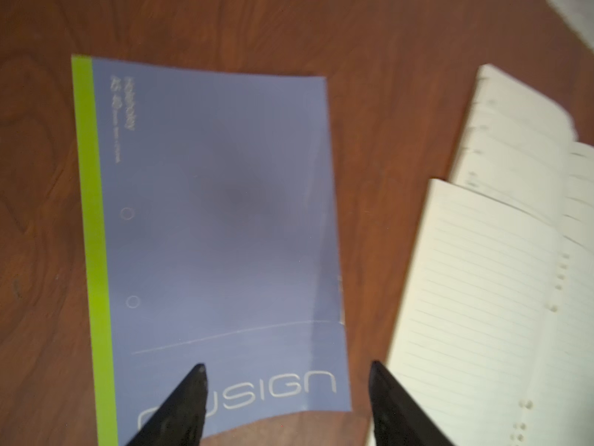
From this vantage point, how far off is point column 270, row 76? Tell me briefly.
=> The distance between the lens and point column 270, row 76 is 180 millimeters.
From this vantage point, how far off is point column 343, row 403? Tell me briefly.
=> The distance between the lens and point column 343, row 403 is 185 millimeters.
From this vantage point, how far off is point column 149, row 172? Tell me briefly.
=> The distance between the lens and point column 149, row 172 is 152 millimeters.
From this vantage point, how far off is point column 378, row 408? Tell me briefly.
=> The distance between the lens and point column 378, row 408 is 82 millimeters.
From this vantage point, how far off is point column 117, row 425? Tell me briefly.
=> The distance between the lens and point column 117, row 425 is 139 millimeters.
